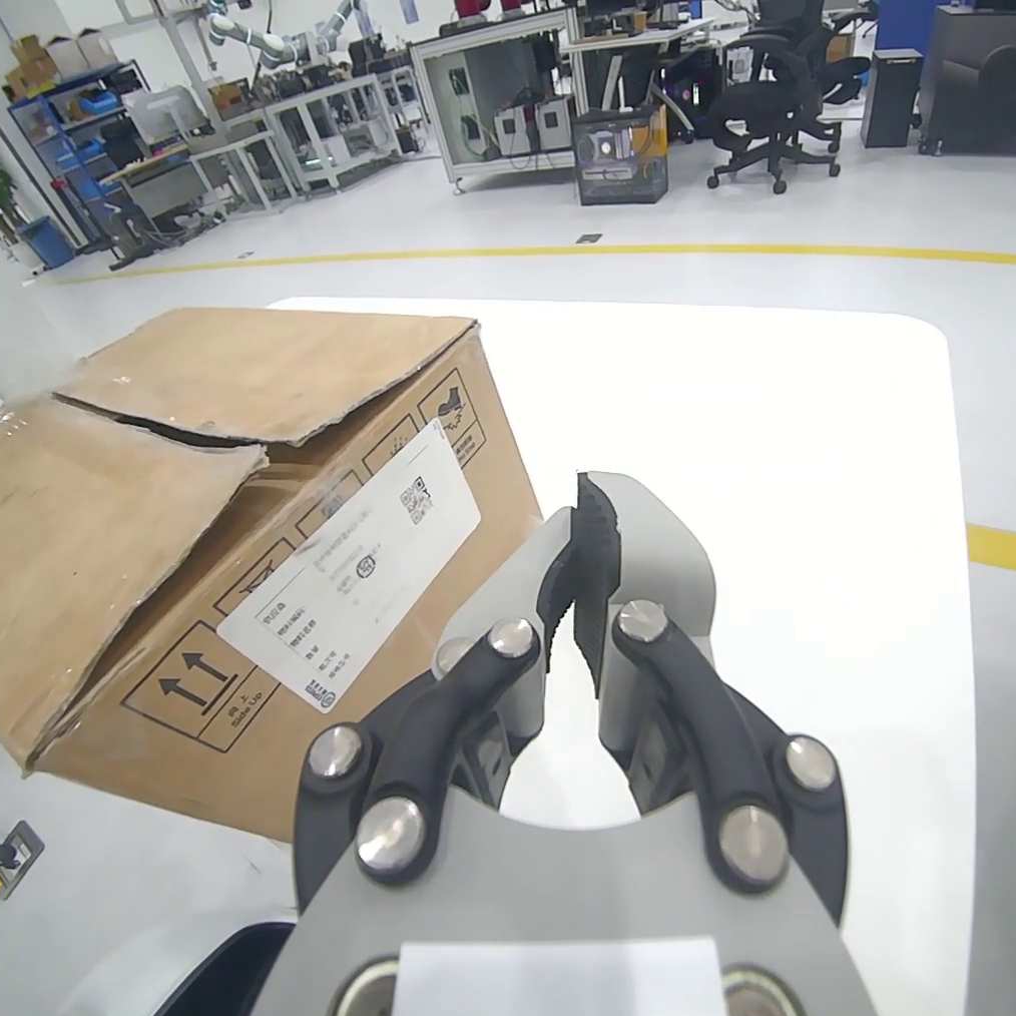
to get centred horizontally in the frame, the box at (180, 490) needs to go right.
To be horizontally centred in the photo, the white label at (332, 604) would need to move right.
